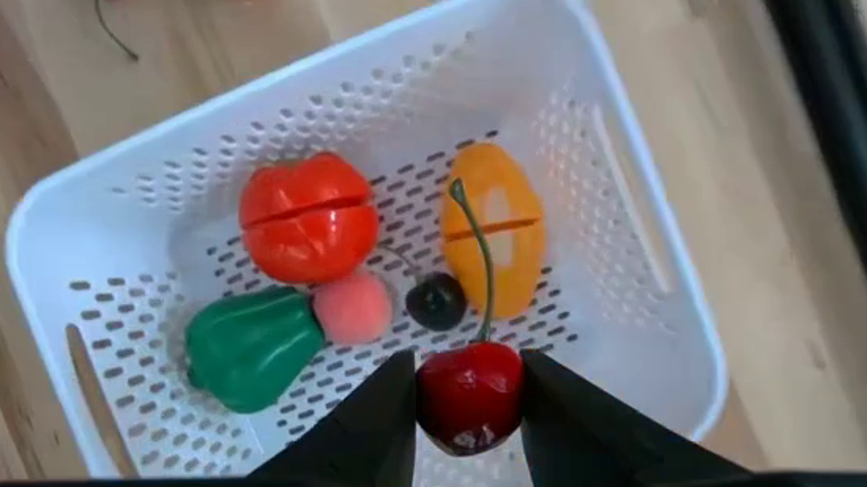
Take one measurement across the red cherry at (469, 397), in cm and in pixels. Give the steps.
Actual size ≈ 2.0 cm
Opposite edges: (469, 345), (469, 454)
Size in pixels = 454 - 345 = 109 px
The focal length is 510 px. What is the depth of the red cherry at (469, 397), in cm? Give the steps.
Distance = focal length * actual size / size in pixels = 510 * 2.0 / 109 = 9.4 cm
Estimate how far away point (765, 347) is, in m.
0.233
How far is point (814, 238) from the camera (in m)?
0.230
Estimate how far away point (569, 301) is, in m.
0.233
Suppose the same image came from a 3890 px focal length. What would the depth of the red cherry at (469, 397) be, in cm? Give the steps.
Distance = focal length * actual size / size in pixels = 3890 * 2.0 / 109 = 71.4 cm
